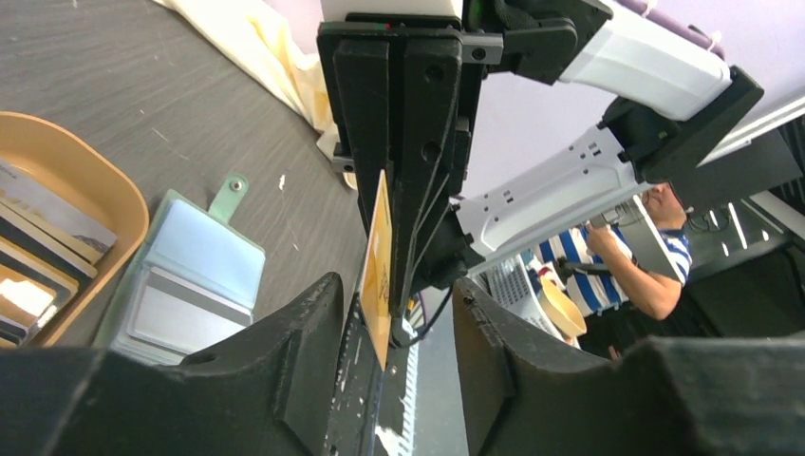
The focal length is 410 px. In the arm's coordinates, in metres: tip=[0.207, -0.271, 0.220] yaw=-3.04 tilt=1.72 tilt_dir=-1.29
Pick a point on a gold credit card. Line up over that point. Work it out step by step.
Gold credit card: pixel (373, 296)
Going straight down, the gripper lands at: (108, 450)
Gap right in the picture: about 0.012 m
Gap up in the picture: about 0.014 m
Picture right, in the arm's axes = (cos(yaw), sin(yaw)) = (cos(-3.04), sin(-3.04)) = (-0.995, -0.101)
Picture up, in the arm's axes = (-sin(yaw), cos(yaw)) = (0.101, -0.995)
Move = gap right * picture right + gap up * picture up = 0.012 * (-0.995, -0.101) + 0.014 * (0.101, -0.995) = (-0.011, -0.015) m
New position = tip + move = (0.207, -0.271) + (-0.011, -0.015) = (0.196, -0.286) m
Distance to move = sqrt((-0.011)^2 + (-0.015)^2) = 0.019 m
Lined up before the move (within 0.02 m)? 0.019 < 0.02, so yes
